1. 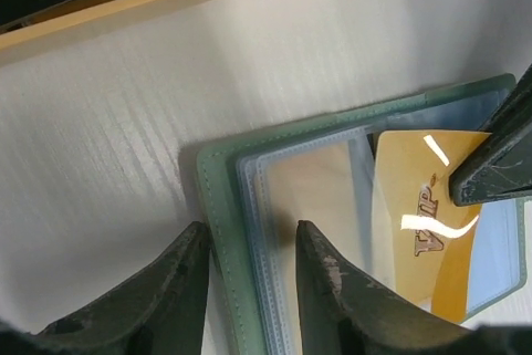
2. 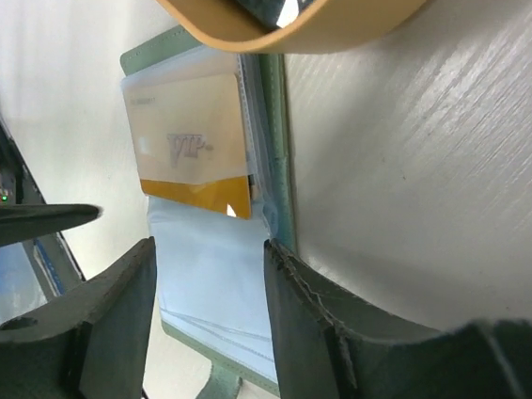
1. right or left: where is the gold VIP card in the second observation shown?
left
